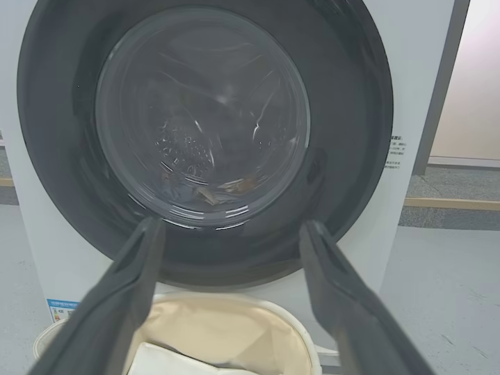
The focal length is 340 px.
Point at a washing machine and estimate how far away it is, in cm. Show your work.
Pixel: (218, 78)
Edges: (5, 147), (417, 147)
Apparent size = 417 − 5 = 412 px
Actual size ≈ 59.6 cm
Depth = focal length × actual size / apparent size = 340 × 59.6 / 412 = 49.2 cm
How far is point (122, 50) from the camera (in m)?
0.449
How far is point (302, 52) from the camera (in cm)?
40.6
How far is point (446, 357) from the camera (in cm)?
72.2
